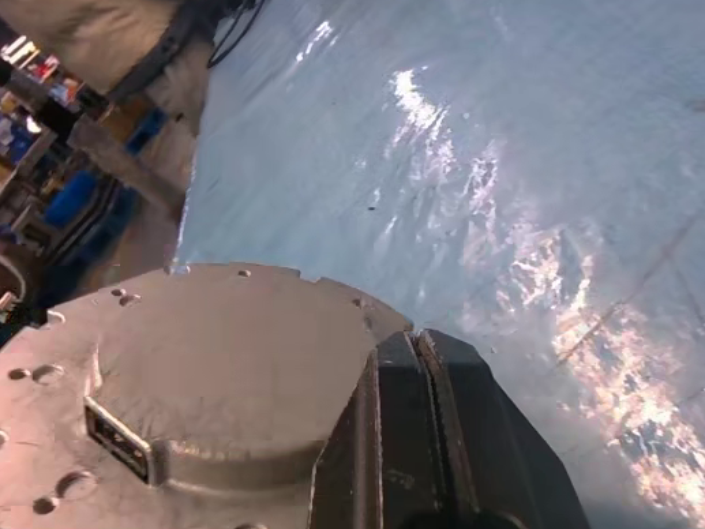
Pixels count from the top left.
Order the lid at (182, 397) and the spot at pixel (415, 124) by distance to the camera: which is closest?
The lid at (182, 397)
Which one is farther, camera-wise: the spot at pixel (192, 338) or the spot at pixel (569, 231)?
The spot at pixel (569, 231)
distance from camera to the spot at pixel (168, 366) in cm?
10.5cm
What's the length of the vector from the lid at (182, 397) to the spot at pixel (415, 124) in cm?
22.4cm
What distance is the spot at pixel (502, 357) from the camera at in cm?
16.7cm
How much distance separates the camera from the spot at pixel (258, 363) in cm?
10.8cm
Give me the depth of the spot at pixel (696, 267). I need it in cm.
14.2cm
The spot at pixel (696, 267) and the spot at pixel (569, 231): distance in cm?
4.3cm
